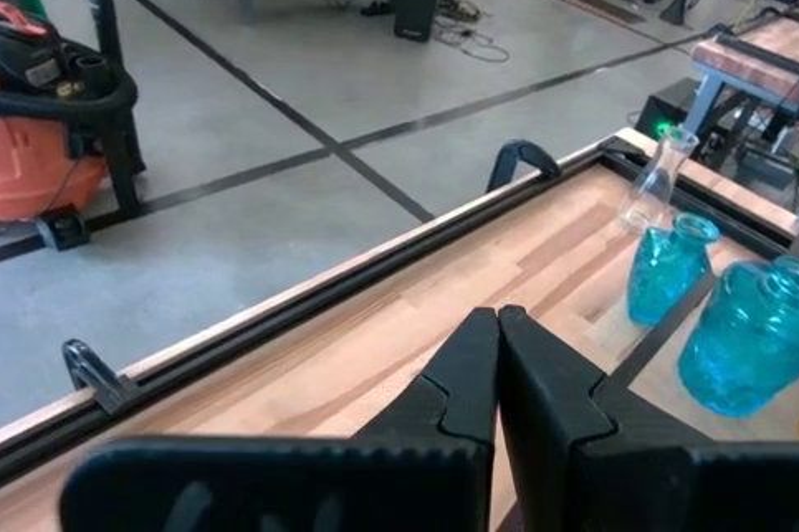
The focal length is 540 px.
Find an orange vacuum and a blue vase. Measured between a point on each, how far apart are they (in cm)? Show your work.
Orange vacuum: pixel (27, 99), depth ≈ 136.8 cm
Blue vase: pixel (770, 331), depth ≈ 29.0 cm
Gap across the image ≈ 133.4 cm
Depth gap = 136.8 - 29.0 = 107.8 cm
Distance = √(gap across the image² + depth gap²) = √(133.4² + 107.8²) = 171.5 cm
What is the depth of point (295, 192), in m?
2.080
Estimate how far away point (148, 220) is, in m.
1.787
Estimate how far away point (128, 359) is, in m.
1.378
